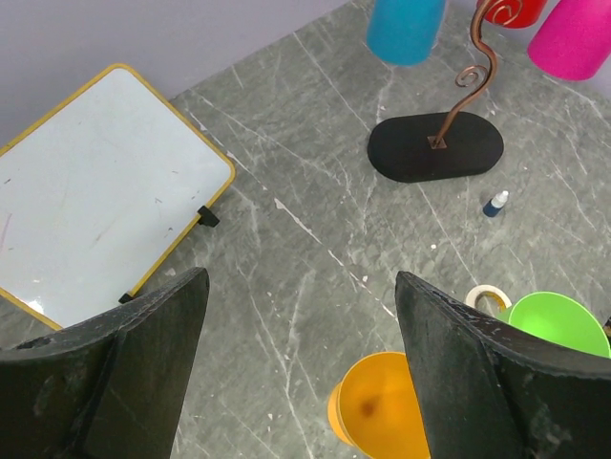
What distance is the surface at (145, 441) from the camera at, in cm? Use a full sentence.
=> The camera sees the surface at (145, 441) at a depth of 9.7 cm.
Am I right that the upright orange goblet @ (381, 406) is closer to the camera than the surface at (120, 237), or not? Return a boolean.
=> True
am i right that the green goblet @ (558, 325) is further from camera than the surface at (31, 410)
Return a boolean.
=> True
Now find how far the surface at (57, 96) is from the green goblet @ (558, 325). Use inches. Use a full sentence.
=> The segment joining the green goblet @ (558, 325) and the surface at (57, 96) has a length of 26.0 in.
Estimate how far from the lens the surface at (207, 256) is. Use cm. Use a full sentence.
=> The estimated depth of the surface at (207, 256) from the camera is 51.0 cm.
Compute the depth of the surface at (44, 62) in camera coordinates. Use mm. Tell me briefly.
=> The surface at (44, 62) sits 471 mm from the camera.
